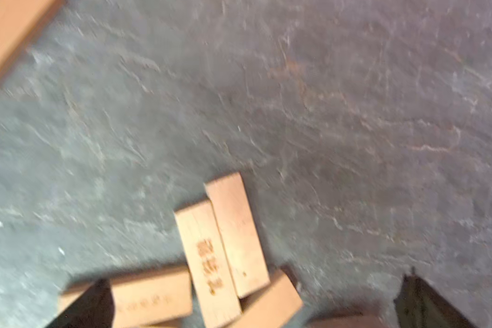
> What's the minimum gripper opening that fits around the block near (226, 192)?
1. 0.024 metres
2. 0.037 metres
1
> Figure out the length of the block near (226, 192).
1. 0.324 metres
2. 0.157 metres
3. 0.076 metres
3
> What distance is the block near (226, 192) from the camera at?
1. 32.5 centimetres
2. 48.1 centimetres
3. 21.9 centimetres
3
